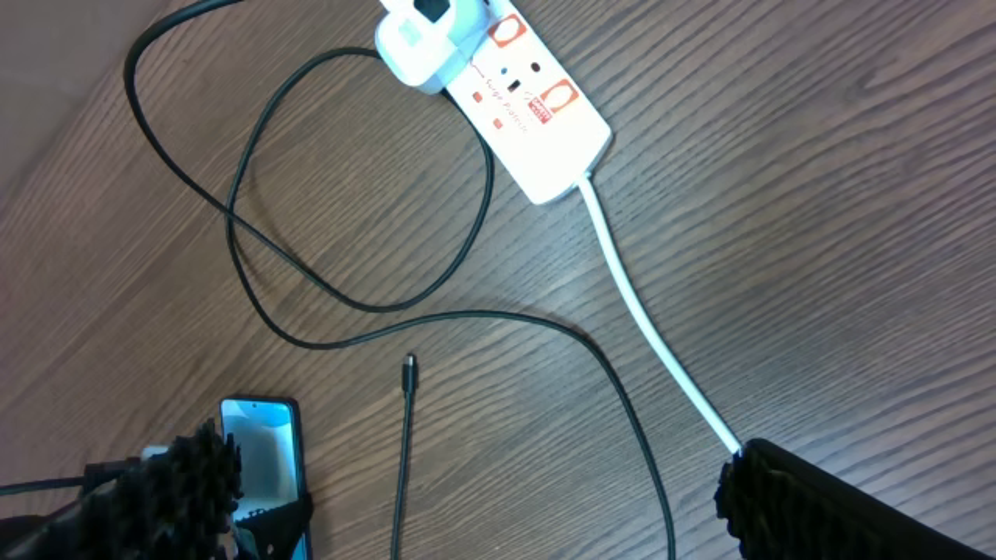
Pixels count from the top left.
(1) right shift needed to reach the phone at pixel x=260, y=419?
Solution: No
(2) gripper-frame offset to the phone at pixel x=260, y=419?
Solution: Left: 19.4 cm, then down: 20.8 cm, then forward: 25.7 cm
